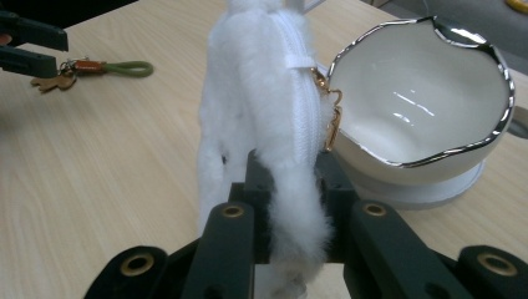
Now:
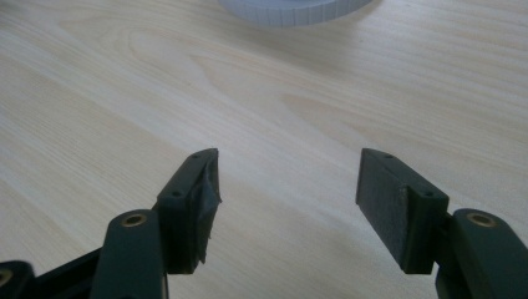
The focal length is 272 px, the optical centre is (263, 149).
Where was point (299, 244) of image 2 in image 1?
out of view
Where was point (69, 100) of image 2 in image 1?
[170, 190]
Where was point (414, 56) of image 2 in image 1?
hidden
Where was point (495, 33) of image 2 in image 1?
out of view
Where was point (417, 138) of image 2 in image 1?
out of view
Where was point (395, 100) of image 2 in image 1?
out of view
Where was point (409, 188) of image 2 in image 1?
on the gripper
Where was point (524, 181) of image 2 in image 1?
out of view
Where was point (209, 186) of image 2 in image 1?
on the gripper
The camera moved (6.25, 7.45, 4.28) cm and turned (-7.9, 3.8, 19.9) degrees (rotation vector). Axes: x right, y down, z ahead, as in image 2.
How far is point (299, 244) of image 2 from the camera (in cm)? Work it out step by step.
In image 1: out of view, so can't triangulate
Depth by eye: about 14.3 cm
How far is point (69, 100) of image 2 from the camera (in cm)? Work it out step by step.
In image 1: (170, 190)
Lens distortion: small
With the camera's turn undone = (170, 190) rotated by (7.9, -3.8, -19.9) degrees = (165, 186)
Shift in x = 165 - 69 = 96 px
Pixels from centre = 165 - 263 = -98 px
Depth = (focal length * move right - pixels from centre * move ahead) / shift = (272 * 6.25 - (-98) * 4.28) / 96 = (1700 - (-419.44)) / 96 = 2119.44 / 96 = 22.1 cm
